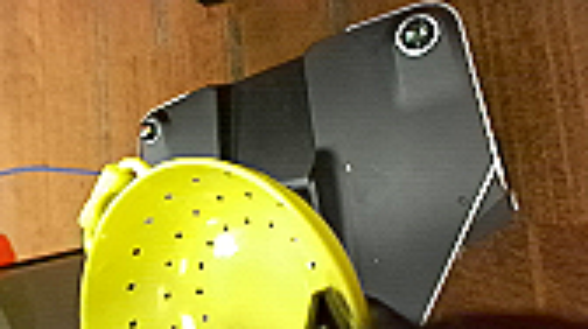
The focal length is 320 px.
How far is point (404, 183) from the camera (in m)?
0.411
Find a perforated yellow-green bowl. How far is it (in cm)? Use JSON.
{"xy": [215, 253], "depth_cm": 16.1}
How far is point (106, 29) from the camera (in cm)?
117.5
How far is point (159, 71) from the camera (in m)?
1.048
